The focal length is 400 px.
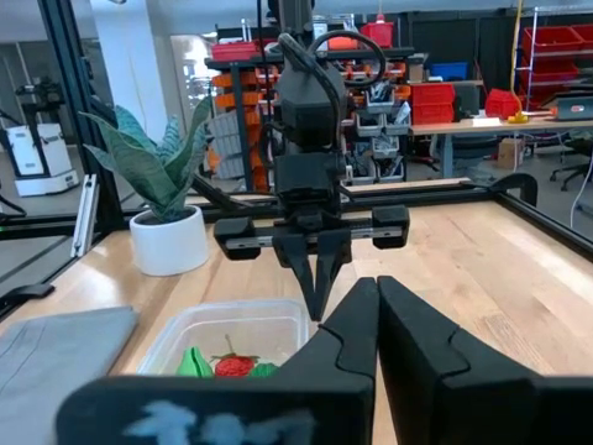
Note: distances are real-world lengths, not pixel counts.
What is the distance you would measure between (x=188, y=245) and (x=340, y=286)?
220mm

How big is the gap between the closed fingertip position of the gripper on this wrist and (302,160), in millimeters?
243

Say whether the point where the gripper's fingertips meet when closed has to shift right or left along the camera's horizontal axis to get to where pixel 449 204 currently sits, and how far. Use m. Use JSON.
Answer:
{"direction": "right", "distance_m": 0.268}

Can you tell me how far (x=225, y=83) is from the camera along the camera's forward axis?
2.60m

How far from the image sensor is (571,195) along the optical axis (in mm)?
2950

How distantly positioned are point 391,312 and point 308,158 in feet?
0.88

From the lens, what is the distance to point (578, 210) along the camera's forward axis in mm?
2726

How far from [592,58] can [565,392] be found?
442.8 centimetres

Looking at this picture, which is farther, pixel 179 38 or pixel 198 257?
pixel 179 38

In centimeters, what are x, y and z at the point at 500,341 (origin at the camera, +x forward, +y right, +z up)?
(35.6, 19.2, -11.2)

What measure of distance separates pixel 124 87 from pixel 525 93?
13.501ft

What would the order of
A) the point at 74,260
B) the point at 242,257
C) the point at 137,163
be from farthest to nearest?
1. the point at 74,260
2. the point at 137,163
3. the point at 242,257

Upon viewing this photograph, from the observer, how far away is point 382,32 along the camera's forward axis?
216.0cm

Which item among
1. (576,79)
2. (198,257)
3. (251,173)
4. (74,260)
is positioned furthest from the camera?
(576,79)

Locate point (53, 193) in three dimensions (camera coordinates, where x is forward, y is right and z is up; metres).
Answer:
(4.049, -2.310, 0.278)

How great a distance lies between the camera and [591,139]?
2906 mm

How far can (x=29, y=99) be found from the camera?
12.988 feet

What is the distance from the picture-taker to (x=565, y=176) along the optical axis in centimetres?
332.7

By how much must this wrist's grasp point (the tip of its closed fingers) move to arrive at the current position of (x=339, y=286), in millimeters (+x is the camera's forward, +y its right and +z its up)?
(382, 32, -59)

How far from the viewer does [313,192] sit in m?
0.34

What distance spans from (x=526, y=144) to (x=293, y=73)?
157.98 inches

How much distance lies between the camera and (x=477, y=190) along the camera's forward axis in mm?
746

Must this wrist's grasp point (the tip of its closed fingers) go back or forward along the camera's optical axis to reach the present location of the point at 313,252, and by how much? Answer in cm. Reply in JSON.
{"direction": "forward", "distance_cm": 27.5}

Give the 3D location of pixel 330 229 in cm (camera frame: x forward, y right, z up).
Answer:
(37.3, 3.2, -0.6)

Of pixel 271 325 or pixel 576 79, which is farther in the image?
pixel 576 79

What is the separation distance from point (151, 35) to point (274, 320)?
4.85 metres
